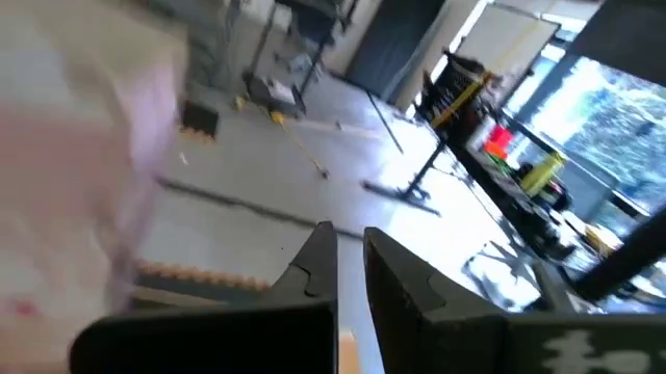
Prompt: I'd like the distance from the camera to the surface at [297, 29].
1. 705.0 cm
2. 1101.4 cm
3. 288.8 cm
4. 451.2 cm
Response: 3

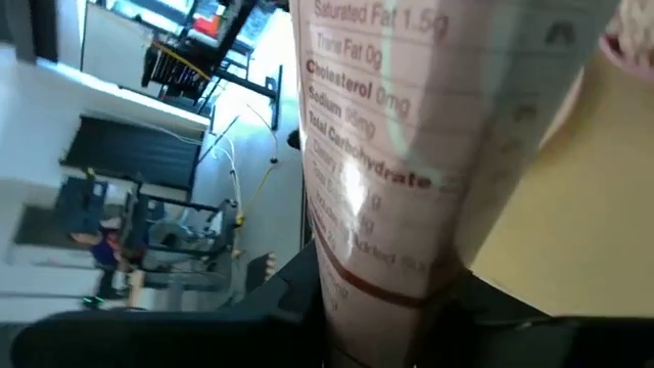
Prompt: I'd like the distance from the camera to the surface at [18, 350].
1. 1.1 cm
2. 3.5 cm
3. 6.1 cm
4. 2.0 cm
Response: 2

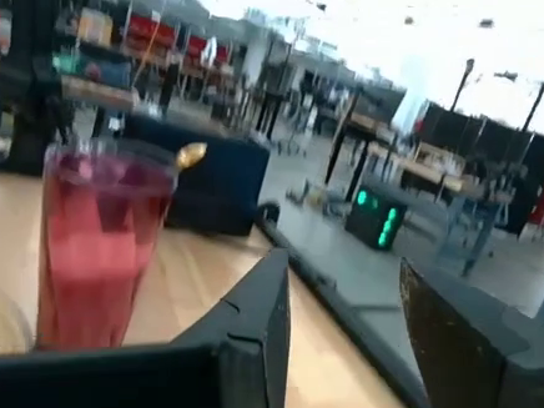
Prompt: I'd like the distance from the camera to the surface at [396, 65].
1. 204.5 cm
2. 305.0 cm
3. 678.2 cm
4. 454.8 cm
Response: 4

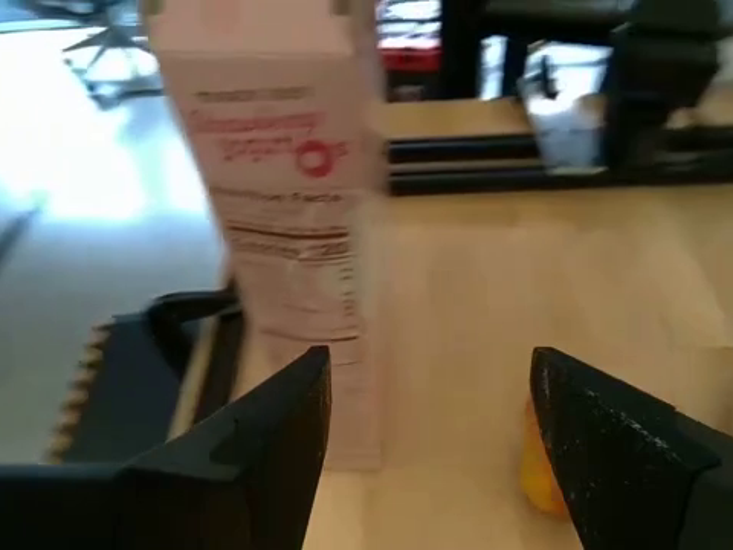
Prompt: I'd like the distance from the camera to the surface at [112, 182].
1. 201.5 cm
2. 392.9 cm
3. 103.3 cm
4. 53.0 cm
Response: 1

